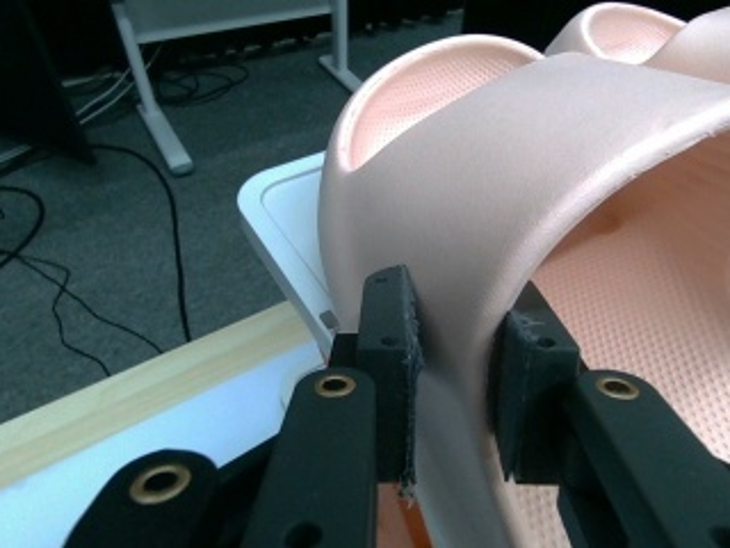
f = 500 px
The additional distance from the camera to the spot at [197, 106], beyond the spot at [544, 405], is 177.8 centimeters.
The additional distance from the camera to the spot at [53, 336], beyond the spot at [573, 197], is 110.3 centimeters.
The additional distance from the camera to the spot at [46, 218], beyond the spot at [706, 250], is 129.0 centimeters.
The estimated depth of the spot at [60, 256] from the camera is 134.6 centimeters.
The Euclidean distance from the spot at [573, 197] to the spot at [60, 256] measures 151.2 centimeters.
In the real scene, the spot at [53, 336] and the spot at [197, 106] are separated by 101.5 centimeters, point to point.
